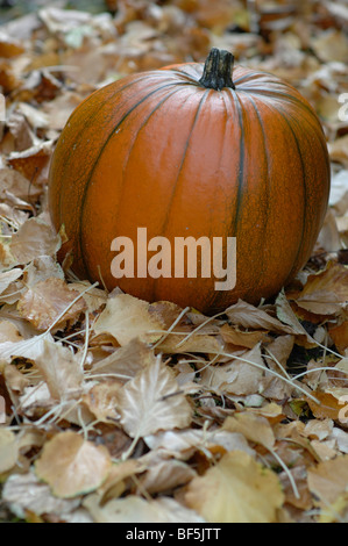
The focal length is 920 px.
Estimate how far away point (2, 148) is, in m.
1.10
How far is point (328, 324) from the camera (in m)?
0.91
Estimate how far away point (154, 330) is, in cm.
79.2
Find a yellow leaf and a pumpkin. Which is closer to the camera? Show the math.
Yellow leaf: at (236, 491), depth ≈ 66.5 cm
Pumpkin: at (193, 179), depth ≈ 80.0 cm
Comparison: 66.5 < 80.0
Answer: yellow leaf
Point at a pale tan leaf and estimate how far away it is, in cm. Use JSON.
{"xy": [140, 511], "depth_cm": 65.3}
